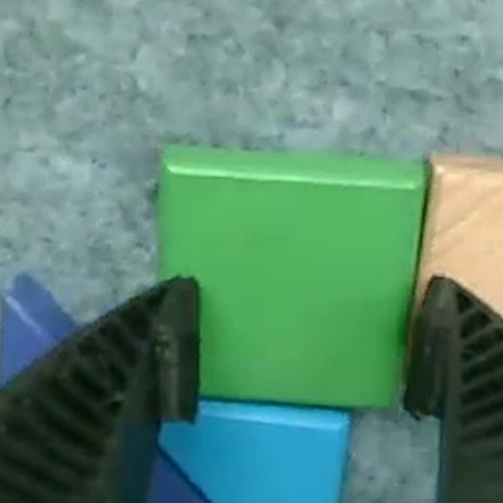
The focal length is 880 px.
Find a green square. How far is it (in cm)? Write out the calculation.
Position in the image: (297, 244)
Edge pixels: (162, 268), (413, 286)
Apparent span = √((413 − 162)² + (286 − 268)²) = 252 px
True span ≈ 3.4 cm
Distance = focal length × true span / apparent span = 880 × 3.4 / 252 = 11.9 cm
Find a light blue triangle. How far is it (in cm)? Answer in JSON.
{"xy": [266, 462], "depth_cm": 12.8}
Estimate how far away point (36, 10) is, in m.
0.12
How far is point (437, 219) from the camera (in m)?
0.12
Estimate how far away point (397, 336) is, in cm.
12.3
